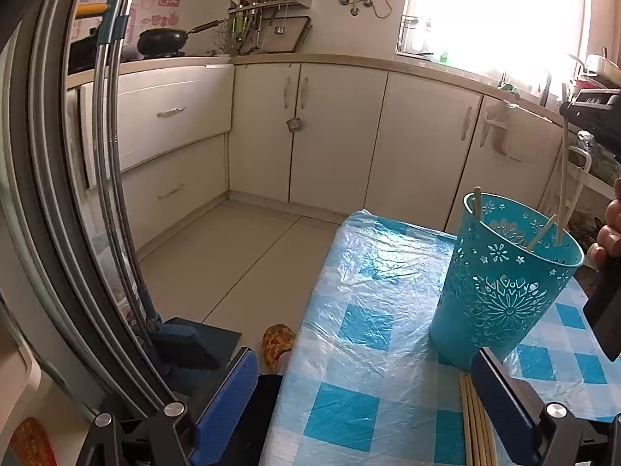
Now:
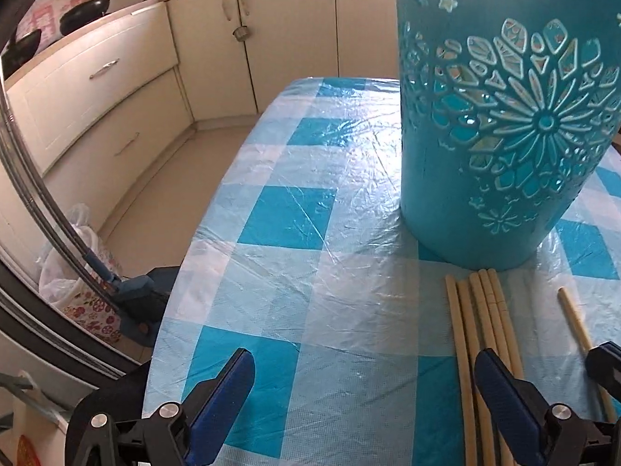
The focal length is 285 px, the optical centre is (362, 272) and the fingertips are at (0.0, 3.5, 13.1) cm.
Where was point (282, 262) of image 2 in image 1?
[366, 354]
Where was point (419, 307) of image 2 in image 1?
[438, 386]
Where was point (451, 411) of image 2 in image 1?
[458, 435]
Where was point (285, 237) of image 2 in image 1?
[366, 340]
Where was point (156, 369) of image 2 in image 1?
[287, 403]
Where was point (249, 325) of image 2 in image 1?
[350, 385]
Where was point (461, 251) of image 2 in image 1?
[461, 360]
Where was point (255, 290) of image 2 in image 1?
[352, 367]
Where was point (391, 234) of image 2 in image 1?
[425, 347]
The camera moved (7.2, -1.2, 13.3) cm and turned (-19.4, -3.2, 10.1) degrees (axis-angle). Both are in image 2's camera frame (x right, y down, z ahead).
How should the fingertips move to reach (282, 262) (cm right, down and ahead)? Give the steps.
In image 1: (366, 354)
Lens distortion: small
Without the rotation = (366, 354) rotated by (19.4, 3.2, -10.1) degrees = (387, 253)
Disparity in x = 387 − 282 = 105 px
Pixels from centre = 387 − 362 = 25 px
Depth = (focal length × move right − pixels from centre × move ahead) ÷ disparity = (285 × 7.2 − 25 × 13.3) ÷ 105 = (2052 − 332.5) ÷ 105 = 1719.5 ÷ 105 = 16.4 cm
Right of the camera ≈ -4.8 cm
Down from the camera ≈ -0.6 cm
Offset = (right, down, depth) − fingertips = (-4.8, -0.6, 16.4) − (0.0, 3.5, 13.1) = (-4.8, -4.1, 3.3) cm
Would closing now pinch that exact spot? no
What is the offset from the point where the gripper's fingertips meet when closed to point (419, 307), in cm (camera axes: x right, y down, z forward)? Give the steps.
In image 1: (438, 386)
Lens distortion: too large to triangulate
Estimated depth ≈ 14.3 cm
Right of the camera = (x − centre x) × depth ÷ focal length = (419 − 362) × 14.3 ÷ 285 = 2.9 cm
Down from the camera = (y − centre y) × depth ÷ focal length = (307 − 272) × 14.3 ÷ 285 = 1.8 cm
Offset = (right, down, depth) − fingertips = (2.9, 1.8, 14.3) − (0.0, 3.5, 13.1) = (2.9, -1.7, 1.2) cm
Would closing now pinch that exact spot? no
